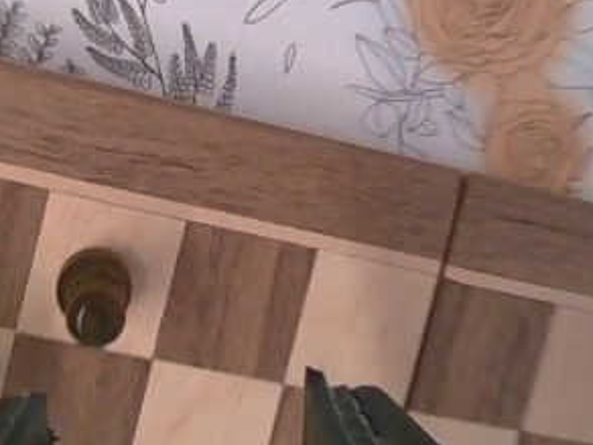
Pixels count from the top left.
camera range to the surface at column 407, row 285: 7.9 inches
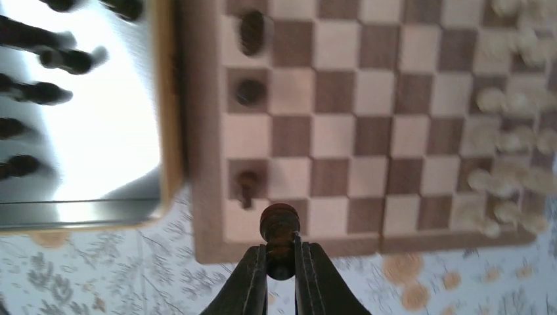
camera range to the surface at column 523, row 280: 11.2 inches
